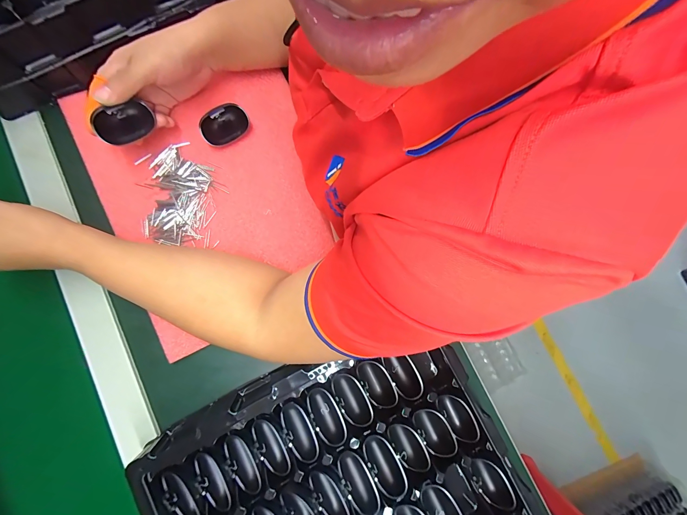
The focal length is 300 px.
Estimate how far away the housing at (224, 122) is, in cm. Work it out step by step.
Endpoints: (202, 135), (246, 113)
Physical size ≈ 6.0 cm
Size in the image = √((246 - 202)² + (135 - 113)²) = 49 px
Distance from the camera = focal length · physical size / size in the image = 300 · 6.0 / 49 = 36.7 cm
